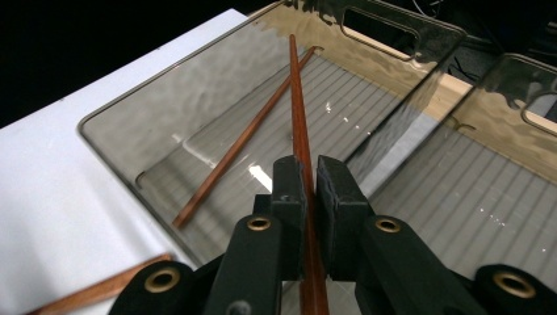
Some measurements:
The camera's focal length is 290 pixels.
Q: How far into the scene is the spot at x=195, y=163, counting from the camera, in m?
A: 0.258
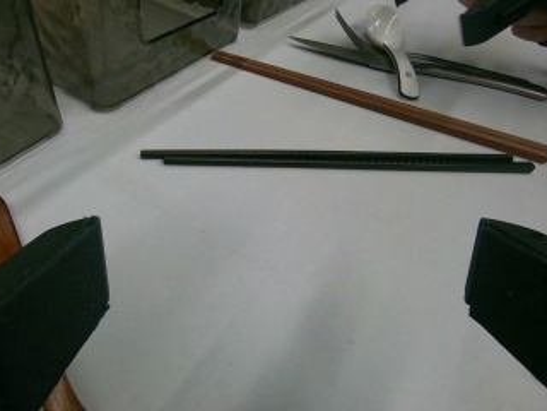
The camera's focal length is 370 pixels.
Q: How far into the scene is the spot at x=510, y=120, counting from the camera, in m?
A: 0.298
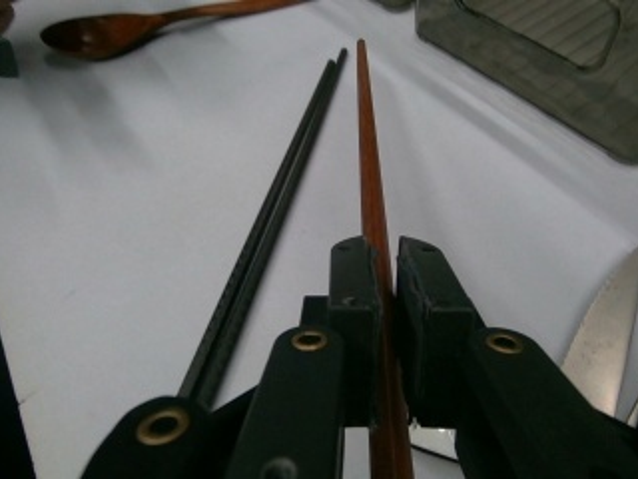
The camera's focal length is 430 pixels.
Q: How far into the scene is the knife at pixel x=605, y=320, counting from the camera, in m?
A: 0.148
